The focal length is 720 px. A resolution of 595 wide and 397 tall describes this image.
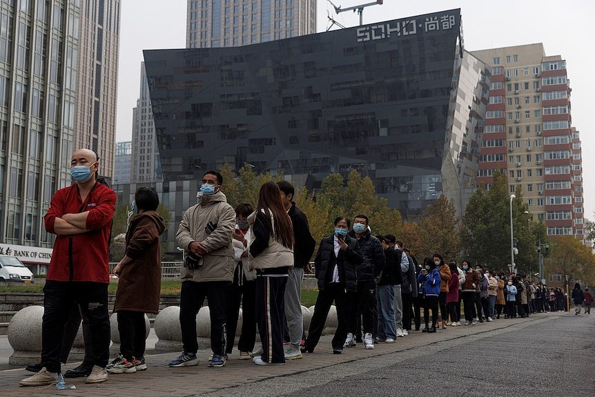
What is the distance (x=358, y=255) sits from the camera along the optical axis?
9.81 meters

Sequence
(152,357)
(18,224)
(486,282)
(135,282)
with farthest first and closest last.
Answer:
(18,224) > (486,282) > (152,357) > (135,282)

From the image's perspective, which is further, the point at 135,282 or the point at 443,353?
the point at 443,353

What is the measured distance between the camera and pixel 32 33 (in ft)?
192

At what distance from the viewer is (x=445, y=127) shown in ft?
258

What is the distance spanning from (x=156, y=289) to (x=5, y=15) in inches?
2144

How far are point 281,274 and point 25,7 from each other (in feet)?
185

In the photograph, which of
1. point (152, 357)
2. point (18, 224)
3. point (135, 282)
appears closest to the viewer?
point (135, 282)

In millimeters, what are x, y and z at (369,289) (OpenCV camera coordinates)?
(1065, 1346, 10594)

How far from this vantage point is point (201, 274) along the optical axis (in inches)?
302

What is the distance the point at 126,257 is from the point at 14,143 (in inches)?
2130

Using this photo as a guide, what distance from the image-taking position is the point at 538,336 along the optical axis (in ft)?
48.5

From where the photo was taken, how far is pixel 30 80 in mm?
58156

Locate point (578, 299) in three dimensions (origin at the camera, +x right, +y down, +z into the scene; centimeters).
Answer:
(1539, 555, 3925)

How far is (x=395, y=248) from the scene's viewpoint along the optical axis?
14328mm

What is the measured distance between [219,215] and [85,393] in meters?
2.65

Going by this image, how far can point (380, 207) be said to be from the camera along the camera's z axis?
63.2 m

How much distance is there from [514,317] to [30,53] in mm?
44988

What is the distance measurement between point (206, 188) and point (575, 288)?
35.7 metres

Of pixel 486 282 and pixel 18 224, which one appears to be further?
pixel 18 224

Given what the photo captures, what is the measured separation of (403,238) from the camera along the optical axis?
60.5 m

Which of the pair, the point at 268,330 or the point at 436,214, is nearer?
the point at 268,330

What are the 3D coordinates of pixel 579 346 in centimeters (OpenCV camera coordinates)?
(484, 255, 1231)
